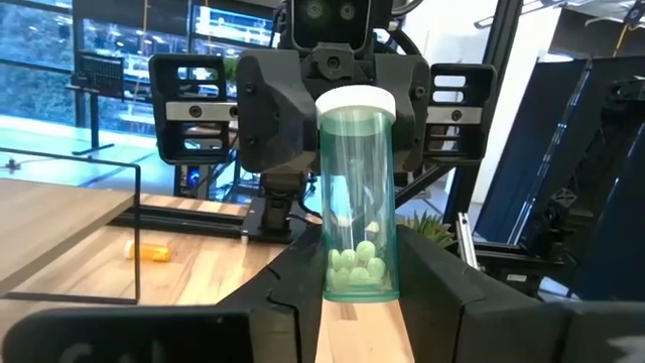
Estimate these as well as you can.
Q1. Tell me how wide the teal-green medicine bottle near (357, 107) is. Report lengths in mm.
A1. 21 millimetres

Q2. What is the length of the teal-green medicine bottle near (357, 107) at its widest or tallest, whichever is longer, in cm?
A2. 6.2 centimetres

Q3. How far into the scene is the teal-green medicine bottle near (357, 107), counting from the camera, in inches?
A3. 3.8 inches

